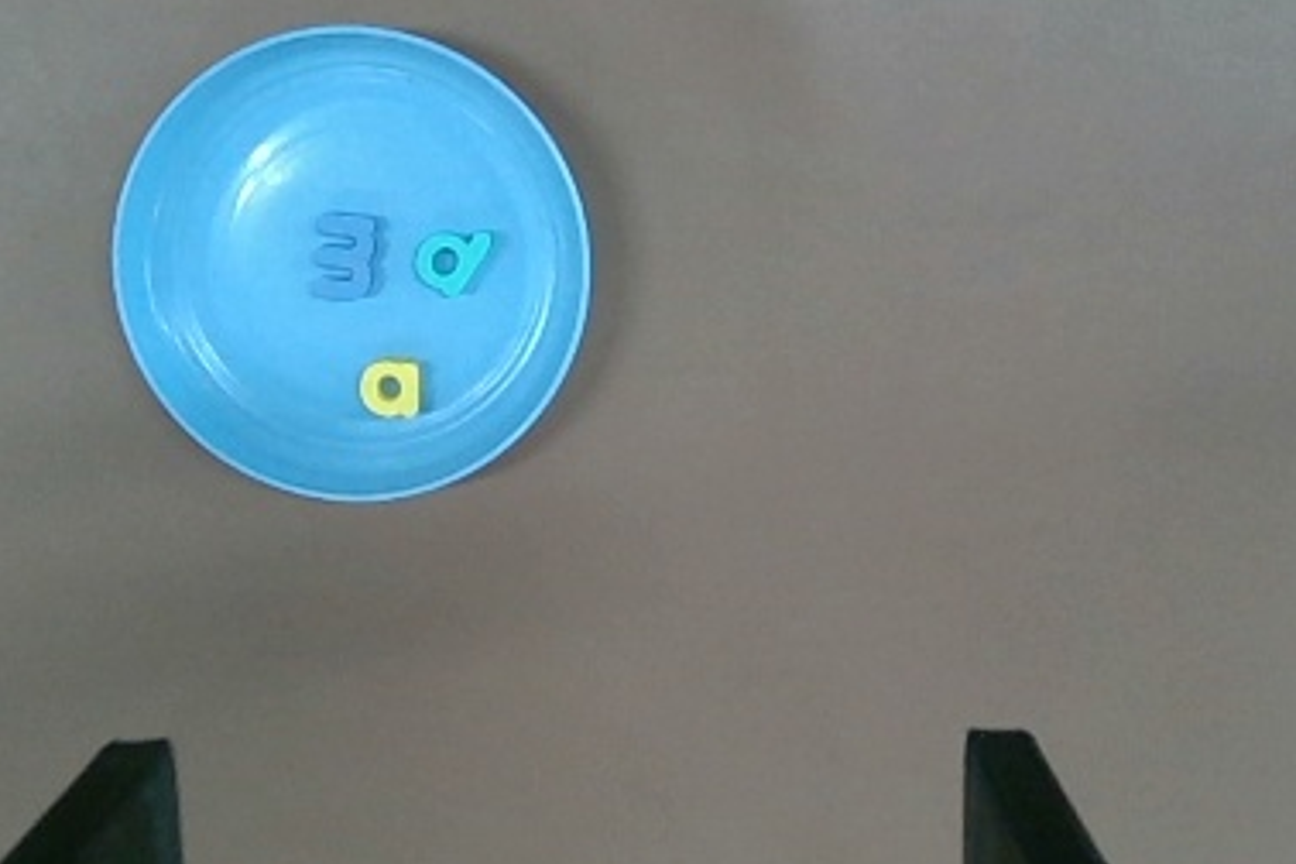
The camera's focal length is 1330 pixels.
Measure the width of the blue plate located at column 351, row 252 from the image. 0.195 m.
